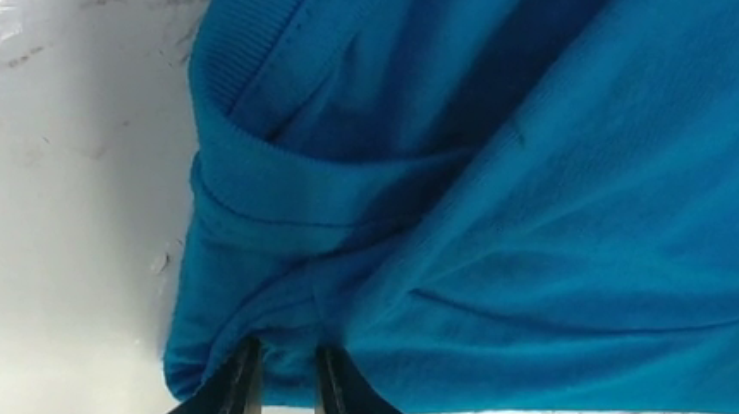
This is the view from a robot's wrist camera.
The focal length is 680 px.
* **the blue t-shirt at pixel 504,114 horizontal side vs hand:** Right.
